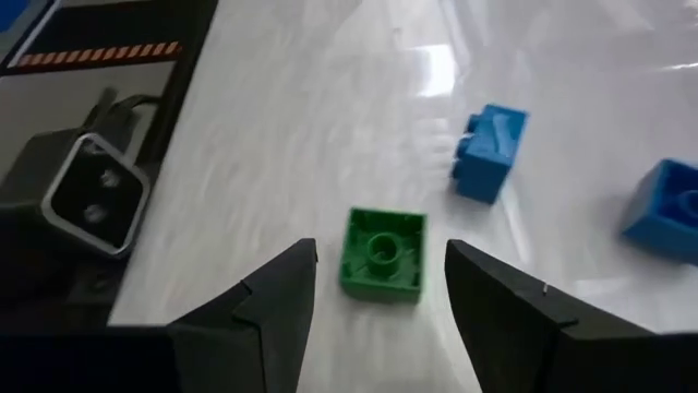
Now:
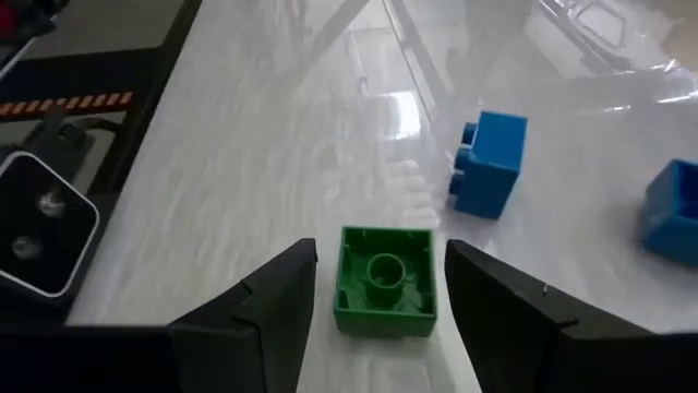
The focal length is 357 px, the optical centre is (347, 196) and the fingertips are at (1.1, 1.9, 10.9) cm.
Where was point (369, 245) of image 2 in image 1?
[370, 225]
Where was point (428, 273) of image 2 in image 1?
[419, 252]
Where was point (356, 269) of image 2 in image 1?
[360, 242]
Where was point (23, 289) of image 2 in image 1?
[92, 248]
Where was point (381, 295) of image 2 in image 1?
[378, 269]
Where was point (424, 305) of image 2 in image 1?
[415, 278]
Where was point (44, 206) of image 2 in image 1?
[105, 179]
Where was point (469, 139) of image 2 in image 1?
[473, 128]
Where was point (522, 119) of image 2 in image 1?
[522, 113]
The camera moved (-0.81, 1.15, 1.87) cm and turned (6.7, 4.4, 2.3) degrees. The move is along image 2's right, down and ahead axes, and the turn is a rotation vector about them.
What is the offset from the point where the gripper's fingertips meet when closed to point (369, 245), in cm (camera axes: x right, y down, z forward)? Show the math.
Match in image 1: (370, 225)
Lens distortion: small
Corrected for the turn = (370, 225) rotated by (-6.7, -4.4, -2.3) degrees = (345, 267)
Disparity in x = 345 − 369 = -24 px
Pixels from centre = 345 − 347 = -2 px
Depth = (focal length × move right − pixels from centre × move ahead) ÷ disparity = (357 × (-0.81) − (-2) × 1.87) ÷ (-24) = (-289.17 − (-3.74)) ÷ (-24) = -285.43 ÷ (-24) = 11.9 cm
Right of the camera = (x − centre x) × depth ÷ focal length = (369 − 347) × 11.9 ÷ 357 = 0.7 cm
Down from the camera = (y − centre y) × depth ÷ focal length = (245 − 196) × 11.9 ÷ 357 = 1.6 cm
Offset = (right, down, depth) − fingertips = (0.7, 1.6, 11.9) − (1.1, 1.9, 10.9) = (-0.4, -0.3, 1.0) cm
Would the fingertips close on that exact spot? maybe
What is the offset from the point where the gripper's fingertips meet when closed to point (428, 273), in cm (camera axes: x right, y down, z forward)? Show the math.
Match in image 1: (419, 252)
Lens distortion: small
Corrected for the turn = (419, 252) rotated by (-6.7, -4.4, -2.3) degrees = (395, 292)
Disparity in x = 395 − 428 = -33 px
Pixels from centre = 395 − 347 = 48 px
Depth = (focal length × move right − pixels from centre × move ahead) ÷ disparity = (357 × (-0.81) − 48 × 1.87) ÷ (-33) = (-289.17 − 89.76) ÷ (-33) = -378.93 ÷ (-33) = 11.5 cm
Right of the camera = (x − centre x) × depth ÷ focal length = (428 − 347) × 11.5 ÷ 357 = 2.6 cm
Down from the camera = (y − centre y) × depth ÷ focal length = (273 − 196) × 11.5 ÷ 357 = 2.5 cm
Offset = (right, down, depth) − fingertips = (2.6, 2.5, 11.5) − (1.1, 1.9, 10.9) = (1.5, 0.6, 0.6) cm
Would the fingertips close on that exact spot? yes
